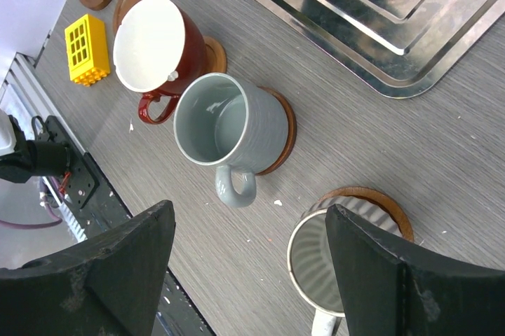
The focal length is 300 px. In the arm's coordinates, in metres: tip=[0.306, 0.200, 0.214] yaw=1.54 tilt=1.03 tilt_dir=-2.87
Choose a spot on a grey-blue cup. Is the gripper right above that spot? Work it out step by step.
Grey-blue cup: at (231, 122)
Going straight down, the gripper lands at: (316, 204)
Offset right in the image ≈ -0.126 m
Offset up in the image ≈ 0.101 m
Image right, in the arm's axes = (cos(yaw), sin(yaw)) = (cos(1.54), sin(1.54)) = (0.031, 1.000)
Image up, in the arm's axes = (-sin(yaw), cos(yaw)) = (-1.000, 0.031)
Move = offset right · image right + offset up · image up = -0.126 · (0.031, 1.000) + 0.101 · (-1.000, 0.031) = (-0.105, -0.123) m
Target = tip + move = (0.306, 0.200) + (-0.105, -0.123) = (0.201, 0.077) m
Distance to move = √((-0.105)² + (-0.123)²) = 0.162 m
Lined up (within 0.02 m)? 0.162 ≥ 0.02, so no
